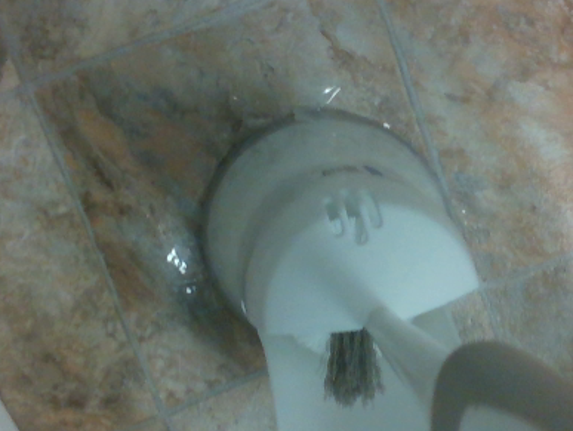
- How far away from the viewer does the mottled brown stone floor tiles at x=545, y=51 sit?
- 14.8 in
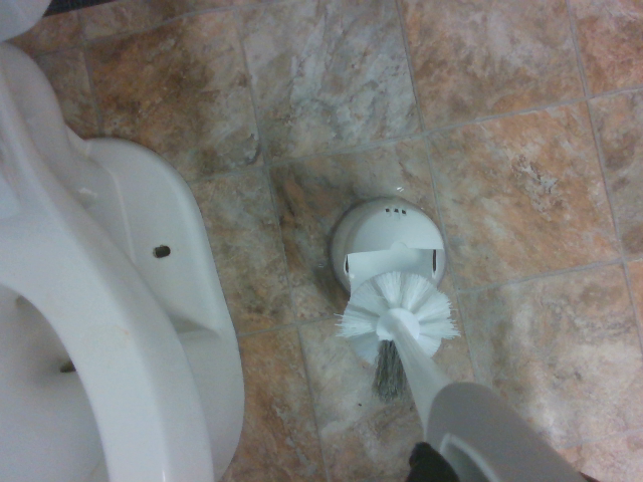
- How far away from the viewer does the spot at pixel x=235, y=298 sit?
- 29.2 in
